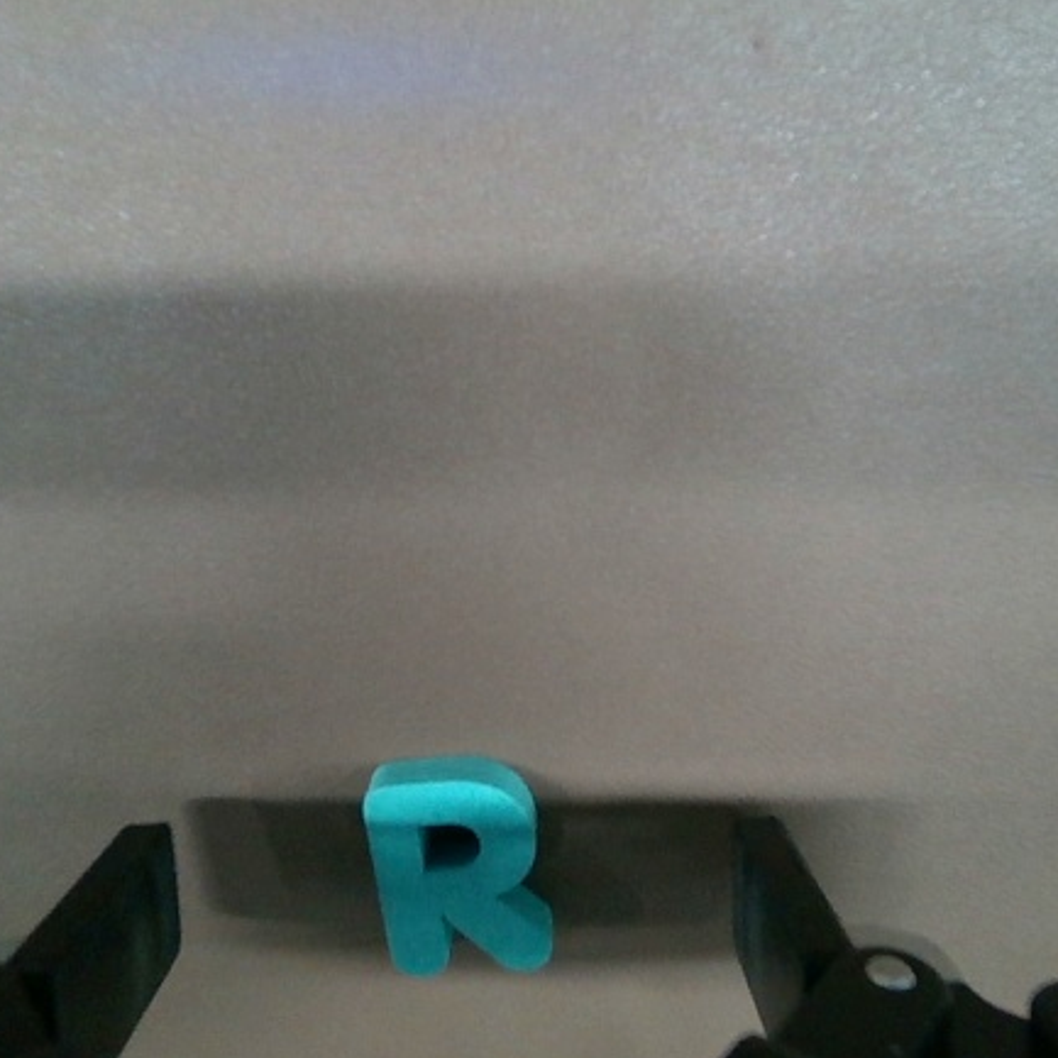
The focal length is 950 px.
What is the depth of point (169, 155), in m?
0.128
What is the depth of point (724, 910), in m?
0.149
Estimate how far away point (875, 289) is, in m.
0.126
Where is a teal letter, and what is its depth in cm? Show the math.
Location: (450, 819)
Endpoints: (441, 757), (469, 938)
Size in pixels = √((469 − 441)² + (938 − 757)²) = 183 px
True size ≈ 2.8 cm
Depth = focal length × true size / size in pixels = 950 × 2.8 / 183 = 14.5 cm
